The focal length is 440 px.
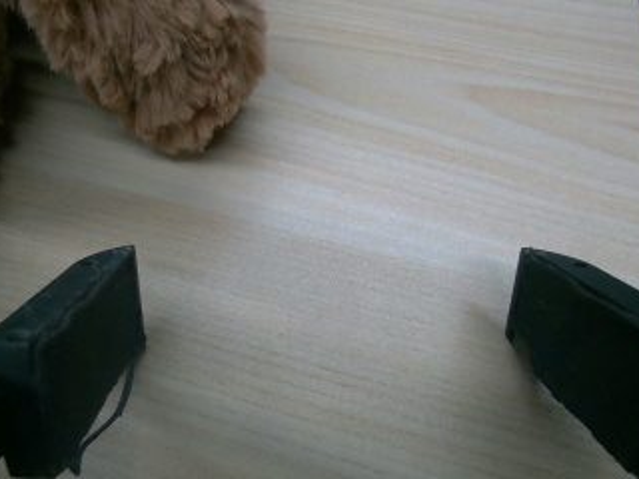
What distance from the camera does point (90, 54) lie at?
3.93 inches

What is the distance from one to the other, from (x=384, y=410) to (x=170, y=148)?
0.290 feet

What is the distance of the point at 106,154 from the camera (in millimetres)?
125

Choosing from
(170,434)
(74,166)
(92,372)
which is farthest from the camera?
(74,166)

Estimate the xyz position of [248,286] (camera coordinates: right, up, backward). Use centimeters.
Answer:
(-1.8, -1.2, -10.8)

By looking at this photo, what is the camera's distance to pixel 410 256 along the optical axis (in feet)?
0.375

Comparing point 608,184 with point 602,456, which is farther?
point 608,184

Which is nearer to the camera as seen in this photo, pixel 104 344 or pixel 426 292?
pixel 104 344

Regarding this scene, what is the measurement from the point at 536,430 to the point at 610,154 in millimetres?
84

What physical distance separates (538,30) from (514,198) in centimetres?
7.5

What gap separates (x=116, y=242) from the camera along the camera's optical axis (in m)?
0.112

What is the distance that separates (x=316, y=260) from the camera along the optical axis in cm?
11.2

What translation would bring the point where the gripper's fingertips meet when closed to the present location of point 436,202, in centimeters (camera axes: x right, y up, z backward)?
(3.2, 1.7, -1.0)

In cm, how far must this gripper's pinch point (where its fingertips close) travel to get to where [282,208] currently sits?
1.9

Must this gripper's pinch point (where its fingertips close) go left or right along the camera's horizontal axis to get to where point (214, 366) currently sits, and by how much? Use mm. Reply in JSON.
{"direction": "left", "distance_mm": 24}

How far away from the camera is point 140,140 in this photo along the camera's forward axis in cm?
12.7

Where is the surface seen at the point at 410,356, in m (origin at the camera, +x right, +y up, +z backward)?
(0.021, -0.027, -0.102)

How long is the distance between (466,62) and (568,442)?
0.115 m

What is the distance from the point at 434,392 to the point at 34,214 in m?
0.113

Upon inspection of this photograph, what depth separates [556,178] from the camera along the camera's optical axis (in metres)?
0.128

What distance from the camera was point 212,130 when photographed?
118 millimetres

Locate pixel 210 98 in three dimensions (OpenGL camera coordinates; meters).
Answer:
(-0.029, 0.037, -0.113)

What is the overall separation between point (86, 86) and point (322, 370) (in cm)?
9.2

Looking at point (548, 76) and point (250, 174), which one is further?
point (548, 76)

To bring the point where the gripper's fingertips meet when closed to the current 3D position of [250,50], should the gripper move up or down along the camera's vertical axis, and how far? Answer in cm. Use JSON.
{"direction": "up", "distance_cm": 5.6}

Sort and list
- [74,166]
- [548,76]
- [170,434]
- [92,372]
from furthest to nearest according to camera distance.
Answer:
[548,76] → [74,166] → [170,434] → [92,372]

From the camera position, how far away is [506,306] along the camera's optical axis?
0.110 meters
